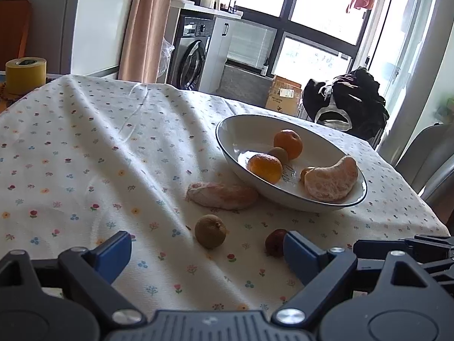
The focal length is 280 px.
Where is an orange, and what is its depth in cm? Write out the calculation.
Position in the image: (264, 166)
Edge pixels: (251, 157), (281, 175)
Size in pixels = sqrt((281 - 251)^2 + (175 - 157)^2) = 35 px
Physical size: about 3.9 cm
Distance from the camera = focal length * physical size / size in pixels = 280 * 3.9 / 35 = 31.2 cm
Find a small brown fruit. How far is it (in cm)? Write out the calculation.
Position in the image: (210, 230)
Edge pixels: (202, 216), (217, 246)
Size in pixels = sqrt((217 - 202)^2 + (246 - 216)^2) = 34 px
Physical size: about 2.7 cm
Distance from the camera = focal length * physical size / size in pixels = 280 * 2.7 / 34 = 22.2 cm
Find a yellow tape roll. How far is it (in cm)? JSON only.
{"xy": [25, 74], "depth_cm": 37.9}
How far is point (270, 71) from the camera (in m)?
2.739
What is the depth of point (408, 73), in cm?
120.3
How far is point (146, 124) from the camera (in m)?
0.389
